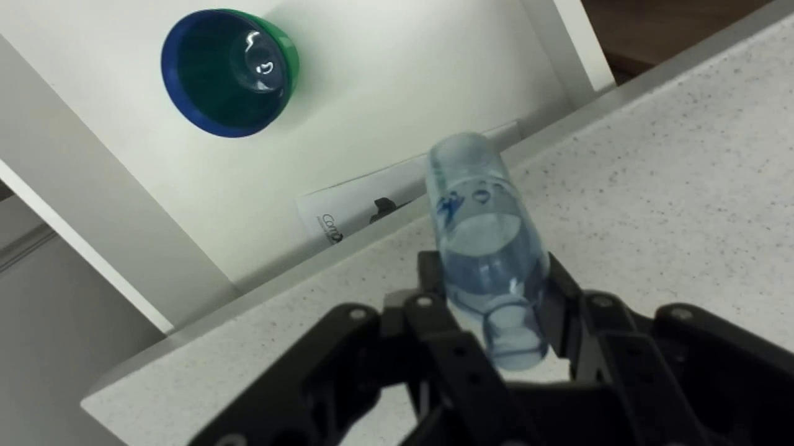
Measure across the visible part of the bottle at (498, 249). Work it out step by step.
Physical size: about 3.5 cm
Edges: (441, 261), (542, 241)
Apparent size = sqrt((542 - 441)^2 + (261 - 241)^2) = 103 px
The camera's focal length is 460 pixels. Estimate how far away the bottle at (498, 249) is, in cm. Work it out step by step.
Distance = focal length * physical size / apparent size = 460 * 3.5 / 103 = 15.6 cm
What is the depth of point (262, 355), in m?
0.30
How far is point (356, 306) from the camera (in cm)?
12.1
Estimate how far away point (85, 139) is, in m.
0.40
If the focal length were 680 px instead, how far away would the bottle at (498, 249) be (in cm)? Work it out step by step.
Distance = focal length * physical size / apparent size = 680 * 3.5 / 103 = 23.1 cm
